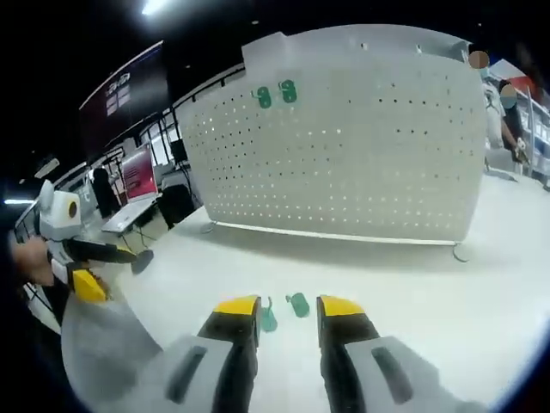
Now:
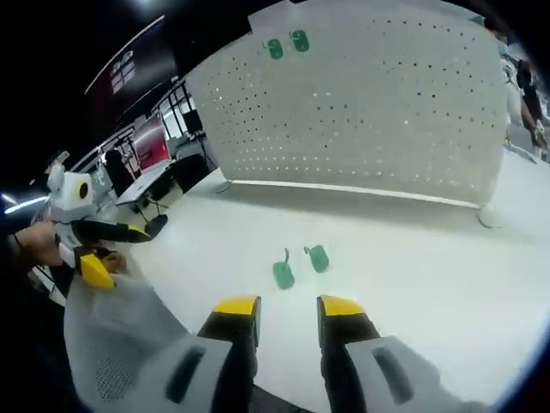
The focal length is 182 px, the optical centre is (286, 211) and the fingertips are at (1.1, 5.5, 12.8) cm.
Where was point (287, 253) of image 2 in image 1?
[270, 301]
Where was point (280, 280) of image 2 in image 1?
[264, 324]
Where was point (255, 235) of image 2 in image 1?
[239, 280]
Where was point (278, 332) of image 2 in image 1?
[264, 368]
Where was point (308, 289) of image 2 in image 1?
[290, 331]
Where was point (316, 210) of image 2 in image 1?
[297, 257]
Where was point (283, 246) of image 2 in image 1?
[266, 294]
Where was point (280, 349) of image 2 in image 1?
[266, 382]
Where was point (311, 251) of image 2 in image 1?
[292, 299]
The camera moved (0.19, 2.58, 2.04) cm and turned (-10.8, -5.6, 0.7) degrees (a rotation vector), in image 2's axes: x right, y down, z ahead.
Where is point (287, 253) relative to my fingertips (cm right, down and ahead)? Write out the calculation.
In image 1: (270, 301)
Lens distortion: small
Corrected for the turn = (270, 301) rotated by (10.8, 5.6, -0.7) degrees = (289, 261)
Disparity in y = 261 - 253 = 8 px, too small to triangulate
Depth by eye ≈ 28.4 cm
Right of the camera ≈ 0.2 cm
Down from the camera ≈ 6.7 cm
Offset = (right, down, depth) - fingertips = (0.2, 6.7, 28.4) - (1.1, 5.5, 12.8) = (-0.9, 1.2, 15.6) cm
Between the fingers? no
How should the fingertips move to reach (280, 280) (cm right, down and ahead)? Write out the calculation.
In image 1: (264, 324)
Lens distortion: too large to triangulate
Depth by eye ≈ 24.0 cm
Right of the camera ≈ -0.8 cm
Down from the camera ≈ 9.5 cm
Offset = (right, down, depth) - fingertips = (-0.8, 9.5, 24.0) - (1.1, 5.5, 12.8) = (-1.9, 4.0, 11.2) cm
Between the fingers? no
